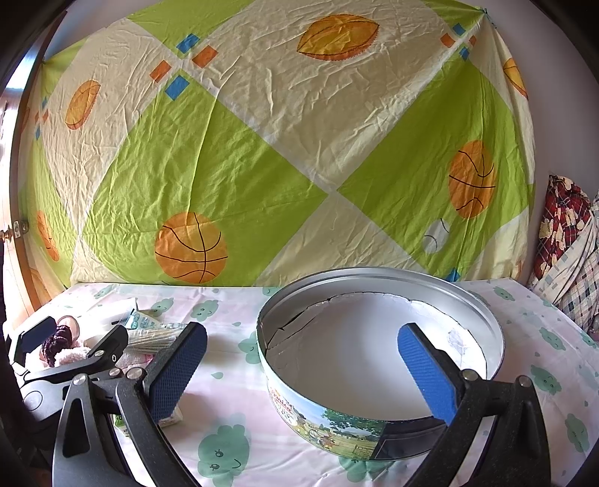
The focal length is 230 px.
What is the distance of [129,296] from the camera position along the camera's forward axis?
38.4 cm

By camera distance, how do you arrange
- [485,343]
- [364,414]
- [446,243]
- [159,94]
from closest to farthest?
[364,414]
[485,343]
[159,94]
[446,243]

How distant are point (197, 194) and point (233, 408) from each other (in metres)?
0.306

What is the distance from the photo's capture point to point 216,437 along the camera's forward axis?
0.146 m

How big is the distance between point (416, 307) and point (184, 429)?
34.3 centimetres

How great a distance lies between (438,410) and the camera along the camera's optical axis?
0.061m

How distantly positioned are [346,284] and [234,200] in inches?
8.52

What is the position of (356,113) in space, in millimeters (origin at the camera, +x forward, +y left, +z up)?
(302, -86, 226)

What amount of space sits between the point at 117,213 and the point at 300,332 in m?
0.401

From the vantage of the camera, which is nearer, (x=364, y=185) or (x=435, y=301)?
(x=435, y=301)

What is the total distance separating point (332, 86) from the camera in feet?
0.926

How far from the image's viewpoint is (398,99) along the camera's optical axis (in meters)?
0.289

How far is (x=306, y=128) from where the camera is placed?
30.6cm

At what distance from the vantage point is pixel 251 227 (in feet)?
1.203

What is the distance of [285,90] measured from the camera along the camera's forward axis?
28.2cm

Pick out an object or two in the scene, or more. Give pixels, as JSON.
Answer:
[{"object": "cloud-print tablecloth", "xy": [224, 449]}, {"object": "round tin", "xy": [374, 419]}]

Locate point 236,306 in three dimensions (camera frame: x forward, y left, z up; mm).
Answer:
(368, 110, -81)
